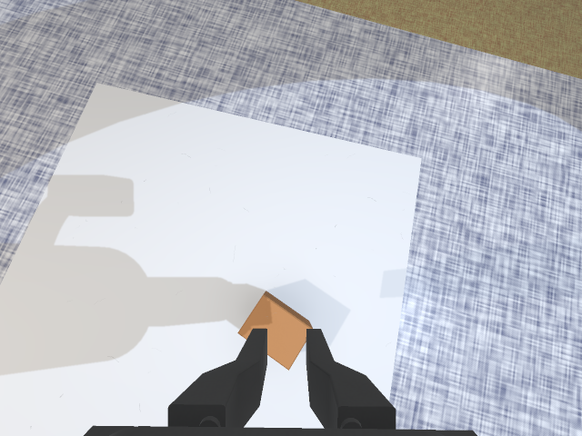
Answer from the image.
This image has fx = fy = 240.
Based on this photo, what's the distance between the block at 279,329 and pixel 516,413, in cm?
19.5 centimetres

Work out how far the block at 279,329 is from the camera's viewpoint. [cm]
16.1 centimetres

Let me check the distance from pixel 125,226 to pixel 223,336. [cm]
12.1 centimetres

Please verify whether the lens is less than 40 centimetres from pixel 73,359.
Yes

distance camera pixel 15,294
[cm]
18.8 centimetres

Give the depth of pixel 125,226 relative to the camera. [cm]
20.1 centimetres

